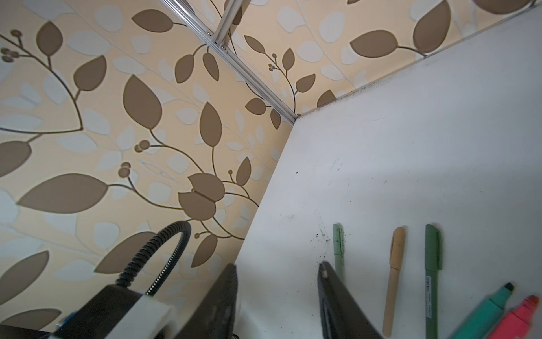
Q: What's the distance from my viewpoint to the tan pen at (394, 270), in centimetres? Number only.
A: 28
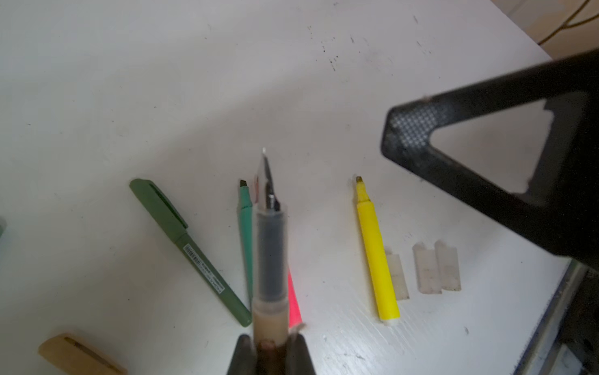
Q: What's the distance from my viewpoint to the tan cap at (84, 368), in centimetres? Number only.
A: 15
